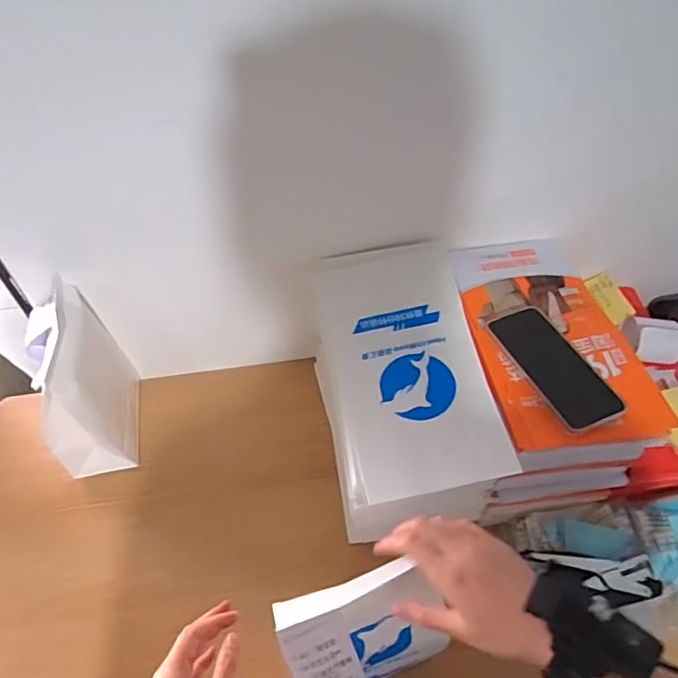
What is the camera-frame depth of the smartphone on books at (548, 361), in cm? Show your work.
Edge pixels: (505, 315), (604, 423)
Real span parallel to the image plane ≈ 16.0 cm
Span in the image = √((604 − 505)² + (423 − 315)²) = 147 px
Focal length ≈ 540 px
Depth = focal length × real span ÷ span in the image = 540 × 16.0 ÷ 147 = 58.8 cm
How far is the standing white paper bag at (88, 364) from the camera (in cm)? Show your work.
Edge pixels: (55, 274), (99, 474)
Real span parallel to the image plane ≈ 26.1 cm
Span in the image = √((99 − 55)² + (474 − 274)²) = 205 px
Depth = focal length × real span ÷ span in the image = 540 × 26.1 ÷ 205 = 68.8 cm
